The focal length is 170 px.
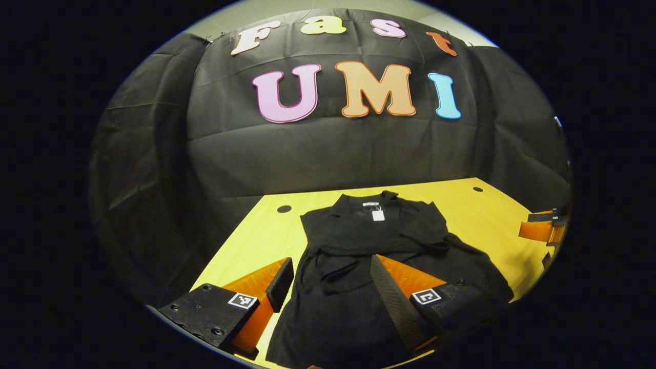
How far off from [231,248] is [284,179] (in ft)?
1.36

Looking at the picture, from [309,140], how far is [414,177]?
516 mm

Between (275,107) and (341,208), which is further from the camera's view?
(275,107)

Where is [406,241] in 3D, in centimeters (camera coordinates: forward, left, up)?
(30.3, -16.8, -13.5)

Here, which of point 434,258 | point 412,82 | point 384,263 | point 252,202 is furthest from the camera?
point 252,202

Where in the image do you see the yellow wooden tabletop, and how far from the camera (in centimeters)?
(246, 246), 34.9 centimeters

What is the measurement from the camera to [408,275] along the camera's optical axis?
9.2 cm

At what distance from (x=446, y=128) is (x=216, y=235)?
132.0cm

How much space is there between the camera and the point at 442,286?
60 millimetres

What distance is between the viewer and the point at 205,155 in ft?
2.02

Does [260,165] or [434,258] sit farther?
[260,165]

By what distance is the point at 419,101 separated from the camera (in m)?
0.52

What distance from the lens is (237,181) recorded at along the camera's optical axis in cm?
67.5

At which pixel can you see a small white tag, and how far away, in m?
[378,215], 0.430 m

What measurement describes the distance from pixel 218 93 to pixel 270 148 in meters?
0.46

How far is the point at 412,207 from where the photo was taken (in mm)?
448

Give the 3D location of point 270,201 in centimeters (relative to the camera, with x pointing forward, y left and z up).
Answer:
(61.8, 23.2, -6.9)

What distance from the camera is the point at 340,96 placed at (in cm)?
54.3

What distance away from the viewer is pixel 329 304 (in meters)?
0.20
